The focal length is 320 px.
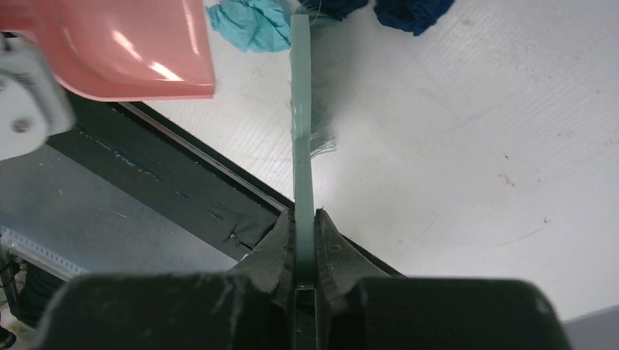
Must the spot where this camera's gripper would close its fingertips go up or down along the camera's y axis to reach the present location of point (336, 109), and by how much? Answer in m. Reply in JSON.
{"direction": "up", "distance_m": 0.077}

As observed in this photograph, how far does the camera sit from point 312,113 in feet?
0.933

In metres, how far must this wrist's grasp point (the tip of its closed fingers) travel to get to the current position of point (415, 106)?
0.158

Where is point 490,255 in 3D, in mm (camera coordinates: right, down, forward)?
(191, 83, 332)

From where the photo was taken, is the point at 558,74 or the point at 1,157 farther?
the point at 558,74

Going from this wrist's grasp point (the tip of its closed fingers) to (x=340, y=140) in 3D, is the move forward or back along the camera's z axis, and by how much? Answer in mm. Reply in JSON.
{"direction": "forward", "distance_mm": 144}

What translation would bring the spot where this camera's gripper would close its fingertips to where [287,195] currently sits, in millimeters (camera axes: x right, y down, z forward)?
(-24, 2, 206)

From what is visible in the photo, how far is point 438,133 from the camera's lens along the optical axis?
0.870ft

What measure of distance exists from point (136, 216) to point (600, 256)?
55.9cm

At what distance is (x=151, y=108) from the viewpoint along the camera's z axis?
1.095 feet

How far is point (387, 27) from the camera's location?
227mm

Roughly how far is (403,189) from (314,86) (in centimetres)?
13.1

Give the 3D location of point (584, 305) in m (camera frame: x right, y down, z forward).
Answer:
(0.299, 0.140, 0.340)

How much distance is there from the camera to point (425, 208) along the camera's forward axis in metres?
0.316

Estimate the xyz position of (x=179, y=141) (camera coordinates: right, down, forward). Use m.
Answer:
(-0.151, -0.042, 0.364)

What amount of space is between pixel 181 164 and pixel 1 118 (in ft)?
0.772

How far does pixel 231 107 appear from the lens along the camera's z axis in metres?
0.303

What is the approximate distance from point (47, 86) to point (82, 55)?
162 mm

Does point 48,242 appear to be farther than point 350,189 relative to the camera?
Yes

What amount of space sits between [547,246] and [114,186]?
51.9 cm

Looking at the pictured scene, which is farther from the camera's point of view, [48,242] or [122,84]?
[48,242]

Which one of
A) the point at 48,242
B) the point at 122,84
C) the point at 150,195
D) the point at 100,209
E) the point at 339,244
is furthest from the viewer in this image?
the point at 48,242

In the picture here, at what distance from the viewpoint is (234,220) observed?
409mm

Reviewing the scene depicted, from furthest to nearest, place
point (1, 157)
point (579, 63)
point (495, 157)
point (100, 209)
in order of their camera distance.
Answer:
1. point (100, 209)
2. point (495, 157)
3. point (579, 63)
4. point (1, 157)

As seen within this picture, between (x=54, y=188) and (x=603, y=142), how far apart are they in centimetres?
65.9

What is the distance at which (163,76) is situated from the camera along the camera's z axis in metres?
0.300

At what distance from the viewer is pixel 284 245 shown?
0.096 metres
